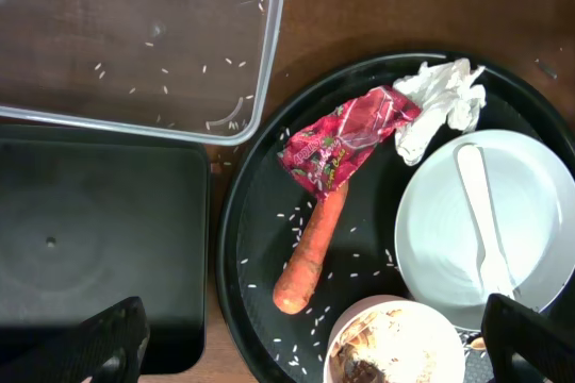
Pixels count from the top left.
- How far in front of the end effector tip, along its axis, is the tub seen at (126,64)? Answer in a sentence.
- Along the gripper's pointing direction, the tub seen at (126,64) lies ahead of the fingertips by 23.5 centimeters.
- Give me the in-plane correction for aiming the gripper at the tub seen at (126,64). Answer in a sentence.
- To face the tub seen at (126,64) head-on, the hand should translate 16.1 centimeters left and 4.2 centimeters up.
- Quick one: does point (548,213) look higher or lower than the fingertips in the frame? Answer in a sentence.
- In the frame, point (548,213) appears higher than the fingertips.
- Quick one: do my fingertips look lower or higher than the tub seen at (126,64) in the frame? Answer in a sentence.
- In the frame, the fingertips appear lower than the tub seen at (126,64).
